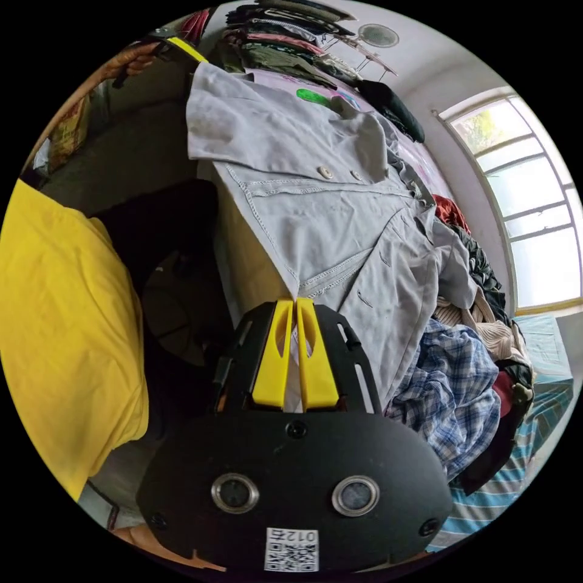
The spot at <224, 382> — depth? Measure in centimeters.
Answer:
~6.2 centimetres.
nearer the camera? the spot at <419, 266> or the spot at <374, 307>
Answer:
The spot at <374, 307>.
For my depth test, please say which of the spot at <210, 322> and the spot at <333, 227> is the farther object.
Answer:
The spot at <210, 322>.
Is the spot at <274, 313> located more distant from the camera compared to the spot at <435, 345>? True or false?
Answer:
False.
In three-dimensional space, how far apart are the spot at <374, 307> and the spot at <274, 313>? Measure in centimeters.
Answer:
~17.6 centimetres.
